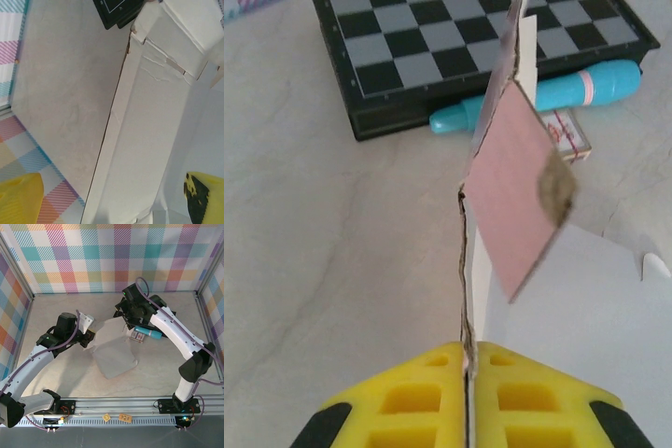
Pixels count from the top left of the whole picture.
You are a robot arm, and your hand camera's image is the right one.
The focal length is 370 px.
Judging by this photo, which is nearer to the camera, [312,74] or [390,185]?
[390,185]

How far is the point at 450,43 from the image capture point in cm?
38.7

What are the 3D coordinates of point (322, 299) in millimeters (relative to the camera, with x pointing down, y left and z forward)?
(63, 104, 310)

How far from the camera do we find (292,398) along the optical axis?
0.278m

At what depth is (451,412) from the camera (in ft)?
0.198

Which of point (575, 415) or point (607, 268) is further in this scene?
point (607, 268)

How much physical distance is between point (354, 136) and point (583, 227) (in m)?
0.246

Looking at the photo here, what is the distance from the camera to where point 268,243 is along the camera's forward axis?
32.8cm

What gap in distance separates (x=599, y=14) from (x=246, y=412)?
20.86 inches

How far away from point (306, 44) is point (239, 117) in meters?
0.122

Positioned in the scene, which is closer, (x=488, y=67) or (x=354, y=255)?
(x=354, y=255)

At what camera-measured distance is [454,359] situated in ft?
0.264

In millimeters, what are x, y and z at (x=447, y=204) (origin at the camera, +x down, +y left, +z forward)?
(-18, 0, 353)

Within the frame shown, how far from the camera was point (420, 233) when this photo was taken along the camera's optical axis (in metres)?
0.339

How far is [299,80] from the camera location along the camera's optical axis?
408 mm

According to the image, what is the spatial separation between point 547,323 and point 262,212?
27.3 centimetres

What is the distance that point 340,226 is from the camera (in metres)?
0.338

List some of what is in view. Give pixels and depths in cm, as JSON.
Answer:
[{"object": "blue pen", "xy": [583, 88], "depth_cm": 38.0}, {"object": "small card pack", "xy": [570, 140], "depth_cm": 37.0}, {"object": "checkered board", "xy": [453, 46], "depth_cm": 38.6}]
